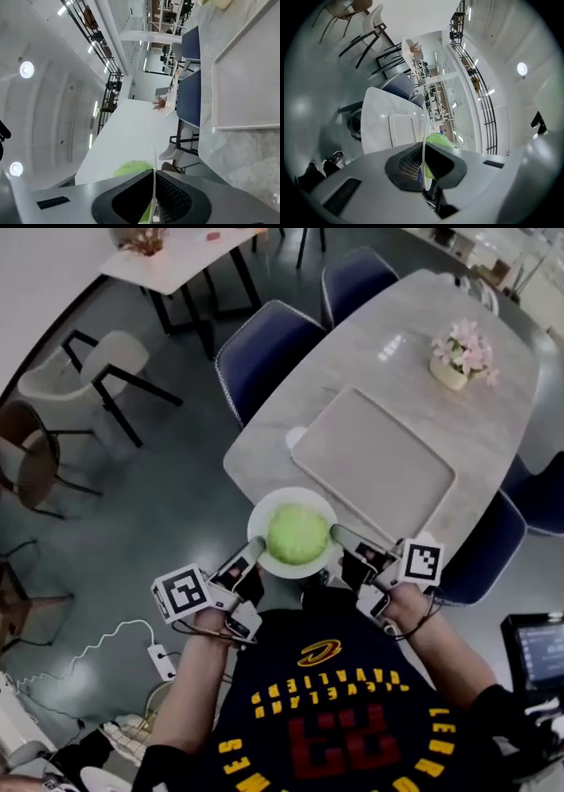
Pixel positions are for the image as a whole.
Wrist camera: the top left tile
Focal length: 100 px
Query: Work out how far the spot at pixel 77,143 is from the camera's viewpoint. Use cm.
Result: 475.8 centimeters.
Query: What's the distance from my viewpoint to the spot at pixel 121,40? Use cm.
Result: 277.5 centimeters.
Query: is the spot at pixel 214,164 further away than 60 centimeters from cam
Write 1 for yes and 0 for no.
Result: 0
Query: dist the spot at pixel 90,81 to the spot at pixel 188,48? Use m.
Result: 5.661 meters.
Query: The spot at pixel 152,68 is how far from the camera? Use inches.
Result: 198.2 inches.
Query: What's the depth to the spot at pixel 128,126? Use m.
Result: 2.825 meters.
